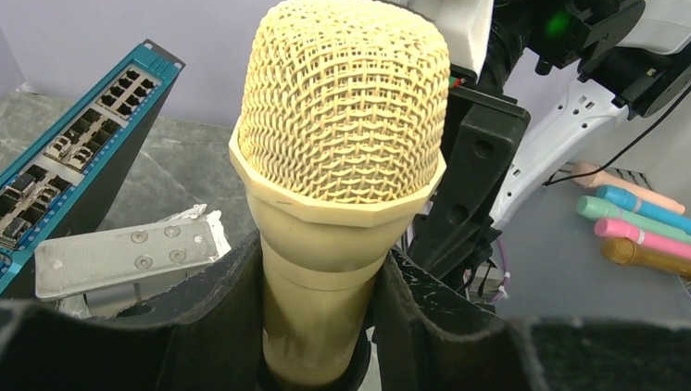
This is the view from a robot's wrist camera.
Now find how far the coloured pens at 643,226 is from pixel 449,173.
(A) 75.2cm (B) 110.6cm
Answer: A
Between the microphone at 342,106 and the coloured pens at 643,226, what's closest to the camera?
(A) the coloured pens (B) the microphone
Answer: B
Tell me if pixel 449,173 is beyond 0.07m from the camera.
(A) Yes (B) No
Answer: A
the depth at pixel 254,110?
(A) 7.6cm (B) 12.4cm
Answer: A
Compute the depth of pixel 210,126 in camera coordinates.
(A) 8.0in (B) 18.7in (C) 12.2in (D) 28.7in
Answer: D
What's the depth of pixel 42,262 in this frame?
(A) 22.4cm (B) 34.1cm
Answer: A
